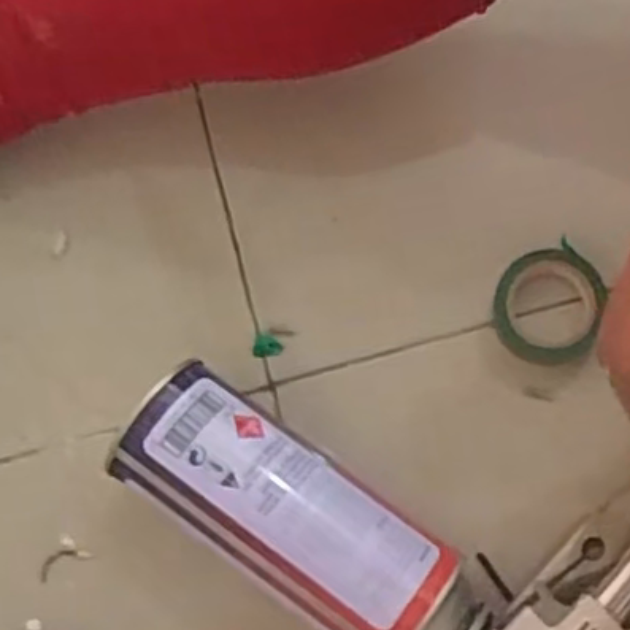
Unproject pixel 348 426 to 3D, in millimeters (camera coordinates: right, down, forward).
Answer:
(17, 56, 500)

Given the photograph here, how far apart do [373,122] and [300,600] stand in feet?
0.794

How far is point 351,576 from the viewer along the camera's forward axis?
0.425m

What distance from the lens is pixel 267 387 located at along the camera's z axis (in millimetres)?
506

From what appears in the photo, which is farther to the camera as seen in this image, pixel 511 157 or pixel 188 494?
pixel 511 157

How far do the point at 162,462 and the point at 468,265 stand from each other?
18.8cm

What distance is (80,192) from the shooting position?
1.735 ft

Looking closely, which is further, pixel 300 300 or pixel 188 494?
pixel 300 300

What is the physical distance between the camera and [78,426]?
0.516m

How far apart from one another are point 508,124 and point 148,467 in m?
0.253

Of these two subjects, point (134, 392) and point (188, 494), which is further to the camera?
point (134, 392)

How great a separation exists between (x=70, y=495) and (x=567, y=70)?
0.338 metres

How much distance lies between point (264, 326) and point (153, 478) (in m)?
0.105

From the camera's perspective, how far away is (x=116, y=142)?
525 mm

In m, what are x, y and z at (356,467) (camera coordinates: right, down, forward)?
(0.021, 0.077, 0.498)

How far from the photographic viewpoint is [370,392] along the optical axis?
50.0cm

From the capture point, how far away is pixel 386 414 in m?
0.497

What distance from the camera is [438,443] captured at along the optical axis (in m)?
0.496

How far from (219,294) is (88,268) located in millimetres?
72

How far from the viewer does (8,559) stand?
1.667ft

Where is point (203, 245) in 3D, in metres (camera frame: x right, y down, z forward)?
(-0.057, -0.037, 0.521)
